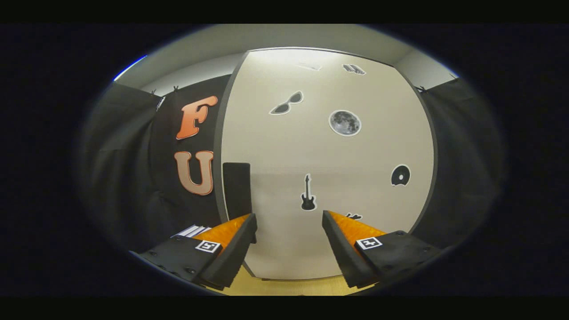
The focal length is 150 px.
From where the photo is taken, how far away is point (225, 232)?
10.3 cm

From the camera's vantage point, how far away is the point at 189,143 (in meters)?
0.614

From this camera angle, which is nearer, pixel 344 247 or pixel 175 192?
pixel 344 247

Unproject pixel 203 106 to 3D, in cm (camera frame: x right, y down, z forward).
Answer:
(-43.5, -34.9, 59.7)

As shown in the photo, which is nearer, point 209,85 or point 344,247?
point 344,247

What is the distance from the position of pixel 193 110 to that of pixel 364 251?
0.865 metres

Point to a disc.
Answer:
[400,175]

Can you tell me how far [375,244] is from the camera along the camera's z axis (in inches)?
2.69

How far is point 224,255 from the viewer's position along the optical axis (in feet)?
0.230

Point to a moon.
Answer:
(345, 122)

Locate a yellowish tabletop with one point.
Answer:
[284,288]

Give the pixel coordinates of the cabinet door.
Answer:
(326, 169)

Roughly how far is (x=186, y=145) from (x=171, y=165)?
18.1 centimetres

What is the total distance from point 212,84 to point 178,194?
28.85 inches

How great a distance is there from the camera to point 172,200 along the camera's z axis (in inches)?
25.77

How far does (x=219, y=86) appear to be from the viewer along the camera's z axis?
59.6 cm

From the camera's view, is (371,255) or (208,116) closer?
(371,255)

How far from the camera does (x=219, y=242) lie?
0.087 m

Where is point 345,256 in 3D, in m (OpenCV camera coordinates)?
(0.039, 0.071, 0.075)

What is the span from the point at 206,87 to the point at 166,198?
2.619 feet

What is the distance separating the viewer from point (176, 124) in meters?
0.612

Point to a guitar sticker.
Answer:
(307,193)
